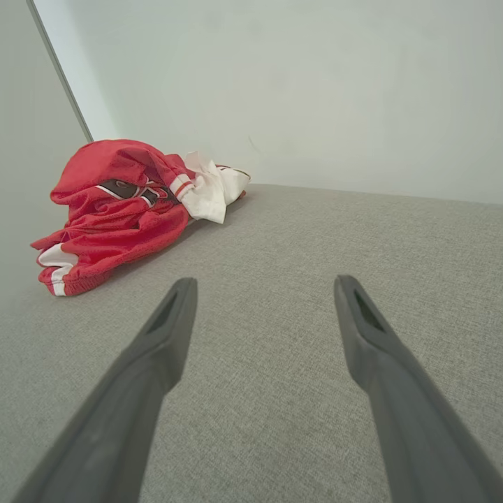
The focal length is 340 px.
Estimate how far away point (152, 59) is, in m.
0.769
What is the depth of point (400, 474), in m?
0.063
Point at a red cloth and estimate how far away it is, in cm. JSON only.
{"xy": [126, 222], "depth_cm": 35.6}
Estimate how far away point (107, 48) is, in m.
0.848
